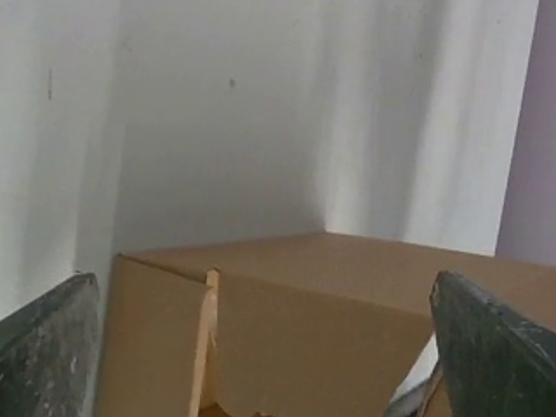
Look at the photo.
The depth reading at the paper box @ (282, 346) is 23 cm.
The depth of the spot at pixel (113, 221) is 27 cm.
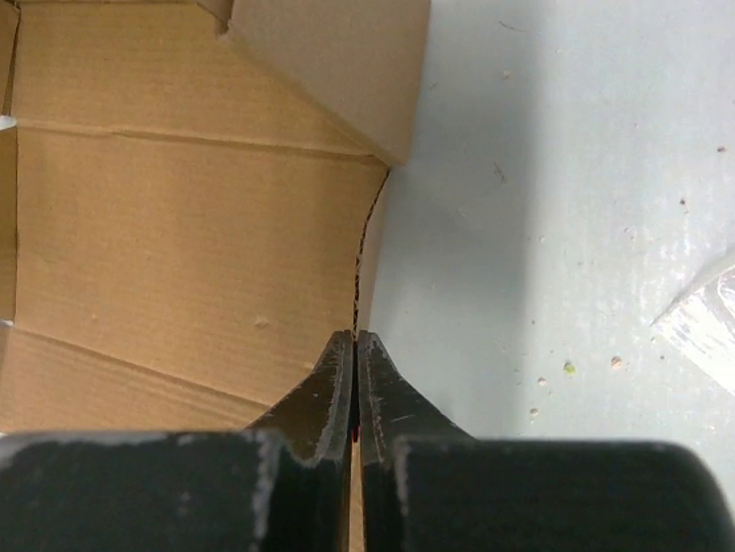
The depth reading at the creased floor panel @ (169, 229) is 20 cm.
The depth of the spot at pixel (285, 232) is 18 cm.
